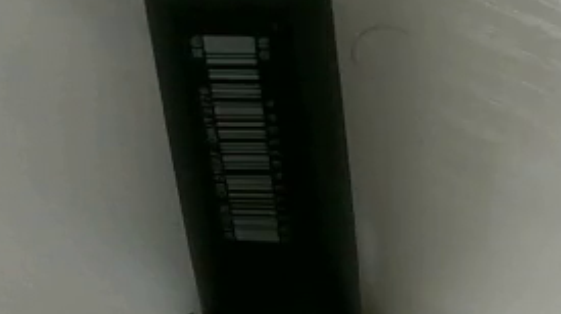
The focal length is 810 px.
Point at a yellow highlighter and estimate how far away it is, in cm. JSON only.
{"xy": [241, 29], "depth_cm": 10.0}
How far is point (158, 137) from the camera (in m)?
0.124
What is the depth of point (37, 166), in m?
0.130
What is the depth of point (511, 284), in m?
0.137
